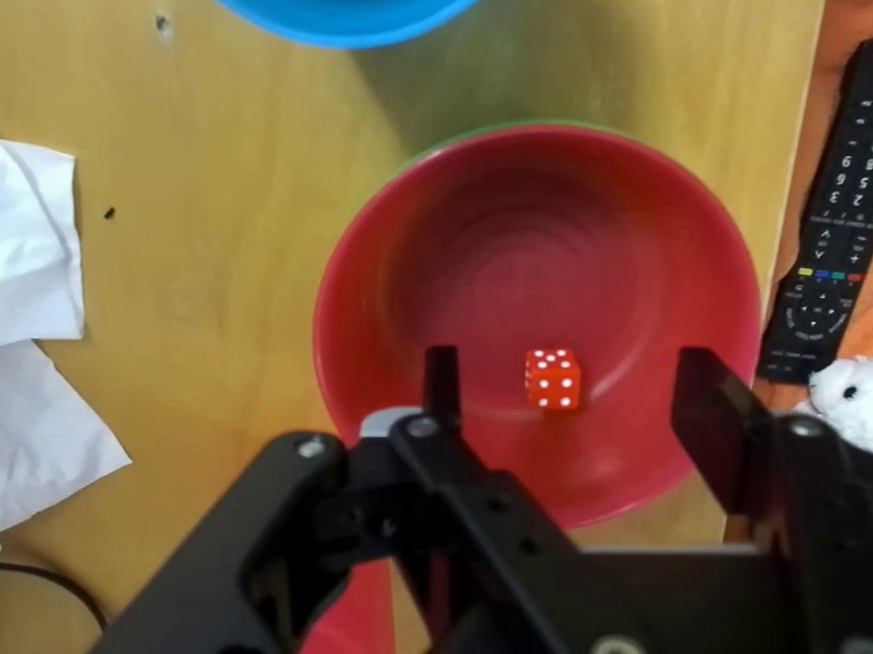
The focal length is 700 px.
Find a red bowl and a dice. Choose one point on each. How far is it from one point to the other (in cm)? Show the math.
Red bowl: pixel (542, 240), depth ≈ 22.3 cm
Dice: pixel (551, 368), depth ≈ 22.5 cm
Gap in the image plane ≈ 4.1 cm
Depth gap = 22.5 − 22.3 = 0.2 cm
Straight-line distance = √(gap in the image plane² + depth gap²) = √(4.1² + 0.2²) = 4.1 cm
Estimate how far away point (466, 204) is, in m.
0.218
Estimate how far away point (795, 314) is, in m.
0.440
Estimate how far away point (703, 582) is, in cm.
8.9
